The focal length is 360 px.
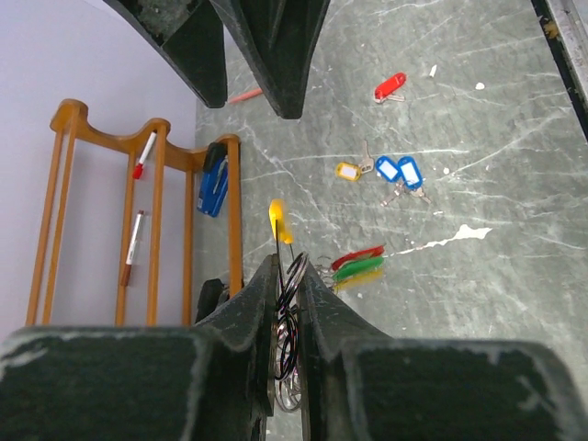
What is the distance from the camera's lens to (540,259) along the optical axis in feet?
1.16

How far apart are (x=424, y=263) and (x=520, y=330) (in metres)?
0.12

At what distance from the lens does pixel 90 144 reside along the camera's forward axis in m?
0.70

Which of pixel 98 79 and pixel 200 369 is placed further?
pixel 98 79

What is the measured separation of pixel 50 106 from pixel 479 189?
76.0 cm

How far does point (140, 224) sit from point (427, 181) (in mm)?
502

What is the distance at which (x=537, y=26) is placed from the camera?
394 mm

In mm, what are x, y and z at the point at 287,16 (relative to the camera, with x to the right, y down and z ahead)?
(-3, -90, 155)

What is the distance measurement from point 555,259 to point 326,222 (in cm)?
29.4

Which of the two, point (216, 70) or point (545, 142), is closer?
point (216, 70)

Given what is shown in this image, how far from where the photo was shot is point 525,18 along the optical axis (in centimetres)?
40.5

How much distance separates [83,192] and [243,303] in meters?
0.70

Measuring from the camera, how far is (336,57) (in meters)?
0.61

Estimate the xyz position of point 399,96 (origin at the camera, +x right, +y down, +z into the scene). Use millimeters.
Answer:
(149, -177, 504)

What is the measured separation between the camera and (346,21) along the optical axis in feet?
1.99

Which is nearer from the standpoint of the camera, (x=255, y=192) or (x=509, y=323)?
(x=509, y=323)

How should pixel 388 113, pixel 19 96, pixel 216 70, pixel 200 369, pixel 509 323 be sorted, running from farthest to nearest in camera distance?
pixel 19 96, pixel 388 113, pixel 509 323, pixel 216 70, pixel 200 369

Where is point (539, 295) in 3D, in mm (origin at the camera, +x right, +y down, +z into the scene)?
(241, 71, 348)

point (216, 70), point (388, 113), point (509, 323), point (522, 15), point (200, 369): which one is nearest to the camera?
point (200, 369)

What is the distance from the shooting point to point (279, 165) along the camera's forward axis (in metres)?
0.66

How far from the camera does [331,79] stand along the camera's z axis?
0.61 meters

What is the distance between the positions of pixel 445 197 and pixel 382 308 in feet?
0.52

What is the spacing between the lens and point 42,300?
57.3 centimetres
